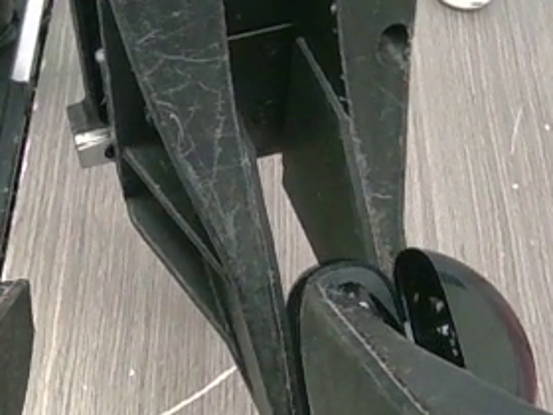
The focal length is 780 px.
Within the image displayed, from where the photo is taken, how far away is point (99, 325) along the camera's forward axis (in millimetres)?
369

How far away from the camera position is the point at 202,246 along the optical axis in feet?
0.588

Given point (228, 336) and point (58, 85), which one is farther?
point (58, 85)

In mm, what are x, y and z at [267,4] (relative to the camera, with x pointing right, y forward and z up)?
(-2, 178, 46)

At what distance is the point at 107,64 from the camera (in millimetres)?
167

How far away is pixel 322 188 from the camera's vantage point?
0.631 ft

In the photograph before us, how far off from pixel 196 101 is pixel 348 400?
6.9cm

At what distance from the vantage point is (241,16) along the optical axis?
0.177m

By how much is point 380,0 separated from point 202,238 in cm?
6.4

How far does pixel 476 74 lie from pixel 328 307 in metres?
0.416

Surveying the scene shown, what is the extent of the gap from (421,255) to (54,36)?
34.3cm

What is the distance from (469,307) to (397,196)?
0.108 ft

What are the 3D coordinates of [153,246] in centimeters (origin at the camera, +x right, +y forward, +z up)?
(-3.3, 20.4, -1.0)

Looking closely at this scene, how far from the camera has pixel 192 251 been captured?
0.195 m

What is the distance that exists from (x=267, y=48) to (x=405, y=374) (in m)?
0.108

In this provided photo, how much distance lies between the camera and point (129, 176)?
0.200 metres

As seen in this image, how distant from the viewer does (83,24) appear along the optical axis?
0.175m

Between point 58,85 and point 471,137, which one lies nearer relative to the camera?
point 58,85

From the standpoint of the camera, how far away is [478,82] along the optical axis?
51.1 centimetres

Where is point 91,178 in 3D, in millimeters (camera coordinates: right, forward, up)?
(-98, 404, 15)

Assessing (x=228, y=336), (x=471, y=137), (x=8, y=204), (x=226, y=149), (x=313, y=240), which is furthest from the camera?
(x=471, y=137)

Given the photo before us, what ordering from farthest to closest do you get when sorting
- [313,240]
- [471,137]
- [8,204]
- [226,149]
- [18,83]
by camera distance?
[471,137] > [18,83] > [8,204] > [313,240] > [226,149]
